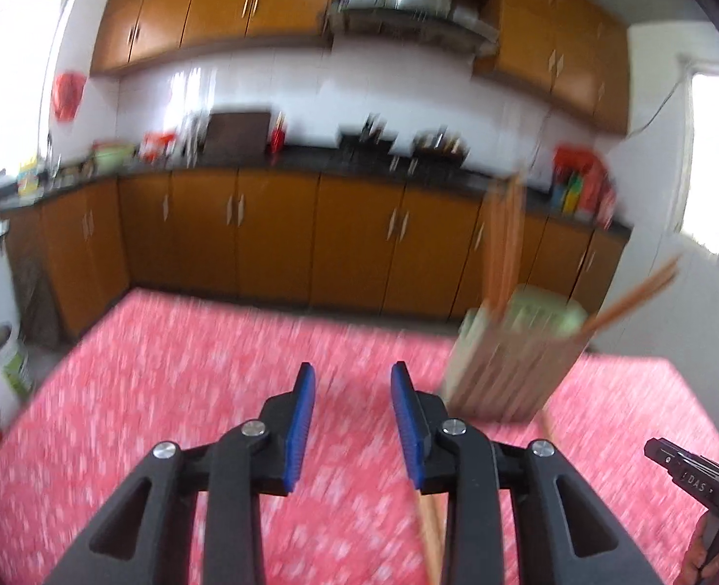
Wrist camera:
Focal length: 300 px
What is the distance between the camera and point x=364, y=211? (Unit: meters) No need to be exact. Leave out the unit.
1.28
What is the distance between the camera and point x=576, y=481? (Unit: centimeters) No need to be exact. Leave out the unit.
5
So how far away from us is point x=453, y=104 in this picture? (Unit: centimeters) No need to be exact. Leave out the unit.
150
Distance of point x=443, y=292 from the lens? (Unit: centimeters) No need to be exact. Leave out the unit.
148
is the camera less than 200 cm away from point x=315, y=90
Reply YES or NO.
YES
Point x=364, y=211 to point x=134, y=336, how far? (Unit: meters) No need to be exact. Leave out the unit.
1.09
